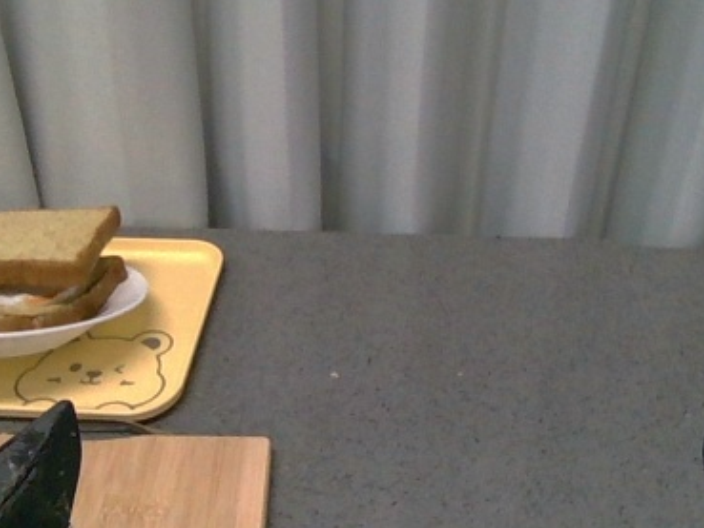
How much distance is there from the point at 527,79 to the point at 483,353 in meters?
0.261

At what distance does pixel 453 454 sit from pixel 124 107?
41.0cm

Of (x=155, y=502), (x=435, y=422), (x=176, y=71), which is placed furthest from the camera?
(x=176, y=71)

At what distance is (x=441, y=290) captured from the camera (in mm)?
660

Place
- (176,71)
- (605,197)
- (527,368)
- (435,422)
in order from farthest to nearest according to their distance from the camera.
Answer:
(605,197) → (176,71) → (527,368) → (435,422)

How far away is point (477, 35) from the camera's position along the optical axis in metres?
0.676

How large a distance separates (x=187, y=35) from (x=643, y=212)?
0.466 metres

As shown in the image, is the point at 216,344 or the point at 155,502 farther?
the point at 216,344

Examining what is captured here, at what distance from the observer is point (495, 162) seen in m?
0.736

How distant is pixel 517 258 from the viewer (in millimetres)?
709

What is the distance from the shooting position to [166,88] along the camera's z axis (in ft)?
2.171

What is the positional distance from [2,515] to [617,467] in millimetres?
463

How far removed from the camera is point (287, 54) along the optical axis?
649 mm

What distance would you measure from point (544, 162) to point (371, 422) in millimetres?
329

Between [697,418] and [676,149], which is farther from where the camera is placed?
[676,149]

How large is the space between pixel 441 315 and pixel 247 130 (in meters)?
0.247

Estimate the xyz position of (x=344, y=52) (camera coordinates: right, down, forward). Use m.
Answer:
(-0.007, -0.191, 0.683)

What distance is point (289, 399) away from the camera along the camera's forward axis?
52.9 centimetres

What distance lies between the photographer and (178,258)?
2.258 feet

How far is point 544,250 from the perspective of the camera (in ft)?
2.376

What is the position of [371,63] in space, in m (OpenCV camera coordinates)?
(0.016, -0.179, 0.678)

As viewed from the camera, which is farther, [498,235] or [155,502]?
[498,235]

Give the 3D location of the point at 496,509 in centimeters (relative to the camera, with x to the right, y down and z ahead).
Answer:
(8.4, 14.4, 45.2)
